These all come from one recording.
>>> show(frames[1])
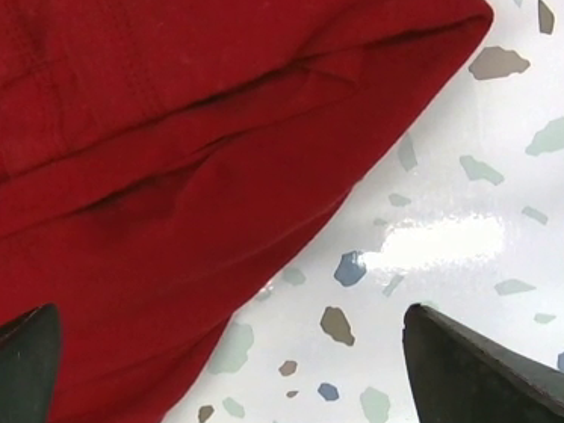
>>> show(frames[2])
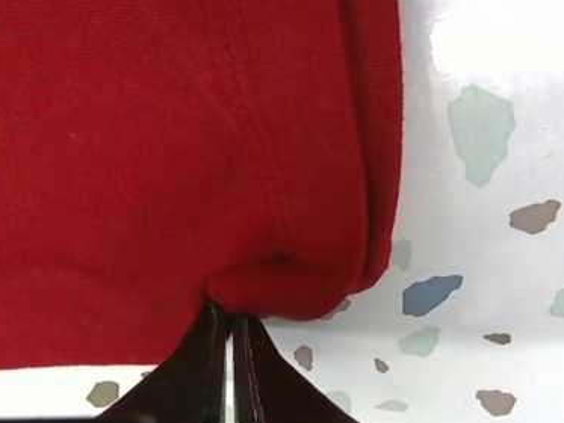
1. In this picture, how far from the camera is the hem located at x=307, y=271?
around 13.7 centimetres
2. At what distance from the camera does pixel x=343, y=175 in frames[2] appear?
around 12.3 centimetres
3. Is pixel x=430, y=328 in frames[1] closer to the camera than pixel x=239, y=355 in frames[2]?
no
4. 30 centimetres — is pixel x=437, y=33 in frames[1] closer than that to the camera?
yes
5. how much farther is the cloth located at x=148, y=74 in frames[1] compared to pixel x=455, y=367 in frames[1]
around 8.1 centimetres
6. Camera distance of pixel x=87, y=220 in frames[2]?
around 14.0 centimetres
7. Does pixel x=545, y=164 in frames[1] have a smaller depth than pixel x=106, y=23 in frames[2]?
no
